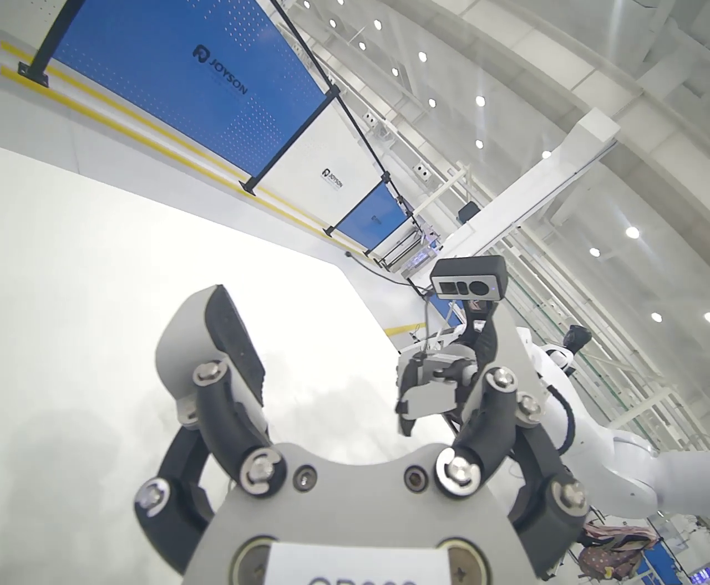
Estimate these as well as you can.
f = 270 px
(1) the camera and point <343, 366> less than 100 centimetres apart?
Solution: Yes
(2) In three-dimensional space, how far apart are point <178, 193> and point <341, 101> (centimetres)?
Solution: 156.7 centimetres
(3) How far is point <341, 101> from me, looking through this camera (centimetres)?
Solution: 223.5 centimetres
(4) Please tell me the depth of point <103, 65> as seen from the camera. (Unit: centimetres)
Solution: 121.8 centimetres
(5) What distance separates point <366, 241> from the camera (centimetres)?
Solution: 464.9 centimetres
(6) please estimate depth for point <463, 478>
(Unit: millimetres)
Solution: 55 millimetres
